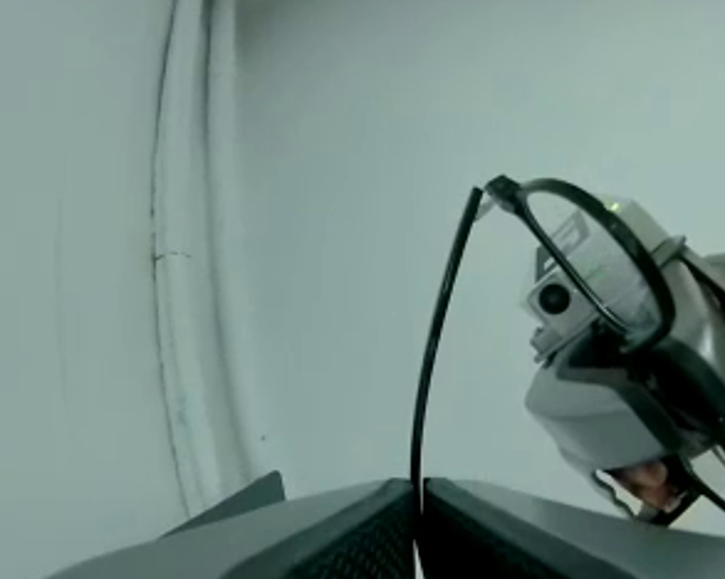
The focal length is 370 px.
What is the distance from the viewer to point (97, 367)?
0.66m

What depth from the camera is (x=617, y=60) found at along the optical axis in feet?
2.96

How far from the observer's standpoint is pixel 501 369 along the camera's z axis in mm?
903

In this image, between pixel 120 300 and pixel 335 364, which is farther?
pixel 335 364

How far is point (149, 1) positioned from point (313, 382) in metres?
1.32

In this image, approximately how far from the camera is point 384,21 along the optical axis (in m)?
1.15

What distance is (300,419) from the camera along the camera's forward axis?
1020 mm

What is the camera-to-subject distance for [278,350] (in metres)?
1.07

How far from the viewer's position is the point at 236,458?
94.5 centimetres

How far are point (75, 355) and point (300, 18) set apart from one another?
4.419ft

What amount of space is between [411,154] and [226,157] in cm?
60.5

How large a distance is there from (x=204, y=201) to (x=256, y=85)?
0.49 m

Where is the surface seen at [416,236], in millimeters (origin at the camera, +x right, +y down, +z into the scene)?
(149, -149, 1015)

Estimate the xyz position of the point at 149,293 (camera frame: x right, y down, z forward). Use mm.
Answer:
(-506, 7, 842)

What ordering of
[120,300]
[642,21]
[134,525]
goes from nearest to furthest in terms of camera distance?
[134,525], [120,300], [642,21]

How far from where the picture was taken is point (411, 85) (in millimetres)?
1084

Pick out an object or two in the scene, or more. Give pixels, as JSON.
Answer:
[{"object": "black glasses", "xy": [421, 397]}]
